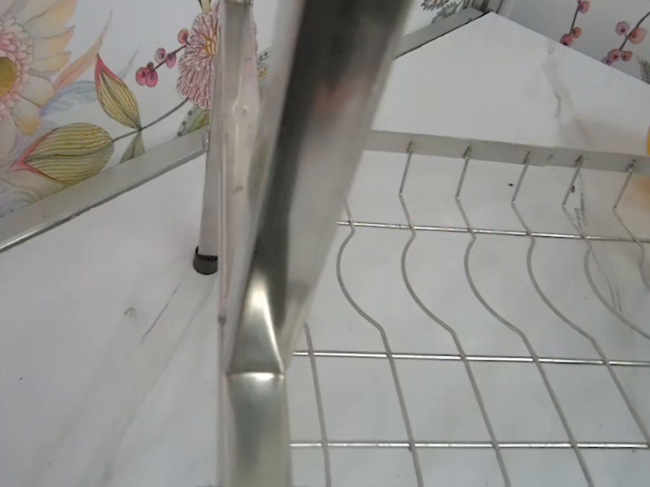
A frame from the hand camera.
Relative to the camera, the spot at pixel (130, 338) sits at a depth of 10.6 in.
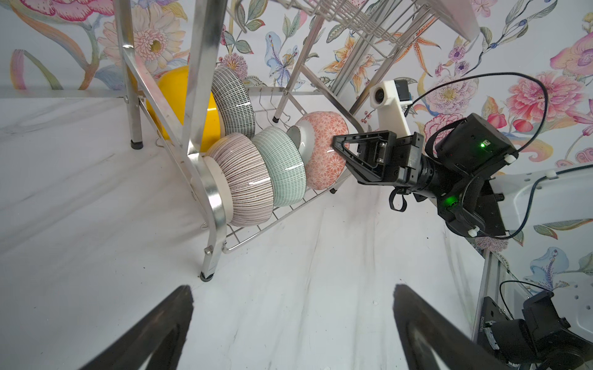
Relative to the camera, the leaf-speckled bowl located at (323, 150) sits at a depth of 10.9 in.
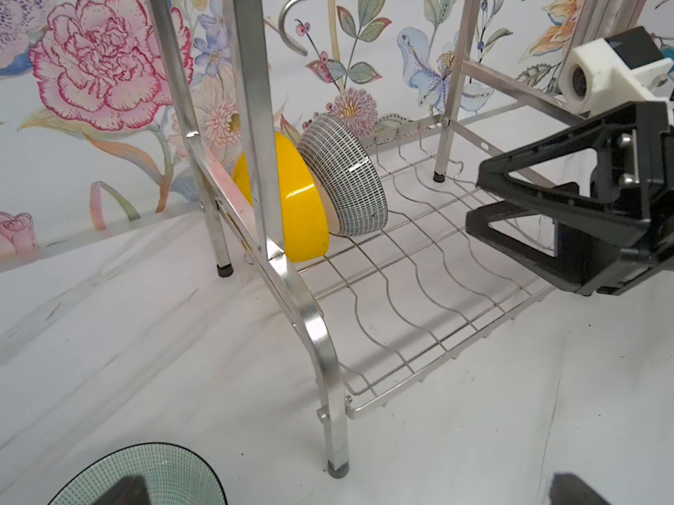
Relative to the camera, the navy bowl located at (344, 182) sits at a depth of 13.6 in.
